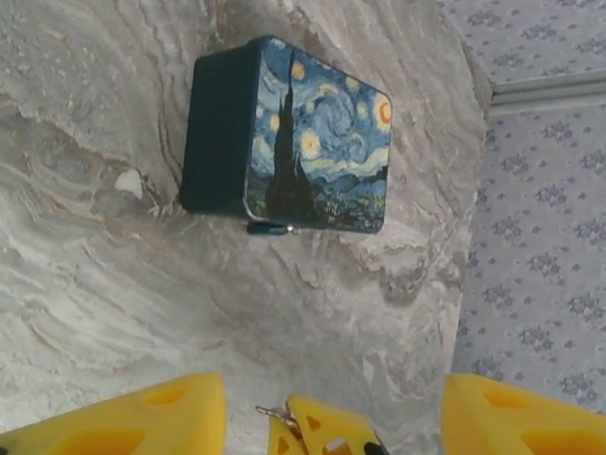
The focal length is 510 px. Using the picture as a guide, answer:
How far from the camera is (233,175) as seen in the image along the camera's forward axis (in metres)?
0.348

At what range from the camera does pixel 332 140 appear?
1.335 ft

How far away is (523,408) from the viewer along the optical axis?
0.239ft

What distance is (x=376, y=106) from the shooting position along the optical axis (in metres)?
0.453

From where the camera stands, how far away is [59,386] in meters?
0.328

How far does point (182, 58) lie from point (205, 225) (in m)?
0.130

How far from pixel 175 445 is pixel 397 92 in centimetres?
60.6

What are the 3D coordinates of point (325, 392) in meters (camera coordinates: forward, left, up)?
(0.536, -0.024, -0.169)

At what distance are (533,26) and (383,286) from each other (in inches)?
18.22

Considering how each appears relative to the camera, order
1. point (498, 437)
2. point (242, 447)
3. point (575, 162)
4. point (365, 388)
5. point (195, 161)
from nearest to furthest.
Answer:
point (498, 437) → point (195, 161) → point (242, 447) → point (365, 388) → point (575, 162)

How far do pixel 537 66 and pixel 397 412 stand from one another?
1.956 ft

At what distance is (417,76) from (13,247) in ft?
1.722

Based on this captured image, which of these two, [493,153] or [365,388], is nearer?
[365,388]

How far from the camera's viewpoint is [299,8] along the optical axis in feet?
1.582

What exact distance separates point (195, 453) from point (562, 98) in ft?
3.057

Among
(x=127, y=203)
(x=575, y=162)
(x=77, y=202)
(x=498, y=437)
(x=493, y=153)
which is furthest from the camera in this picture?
(x=493, y=153)

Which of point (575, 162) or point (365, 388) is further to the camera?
point (575, 162)

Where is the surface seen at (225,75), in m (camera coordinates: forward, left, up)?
(0.366, 0.056, 0.110)

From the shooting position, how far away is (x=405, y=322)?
658 millimetres

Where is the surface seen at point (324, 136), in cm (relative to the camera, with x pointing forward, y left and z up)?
(40.0, -1.7, 7.2)

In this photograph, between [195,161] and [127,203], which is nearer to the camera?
[127,203]

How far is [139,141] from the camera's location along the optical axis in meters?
0.361

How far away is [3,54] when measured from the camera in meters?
0.293
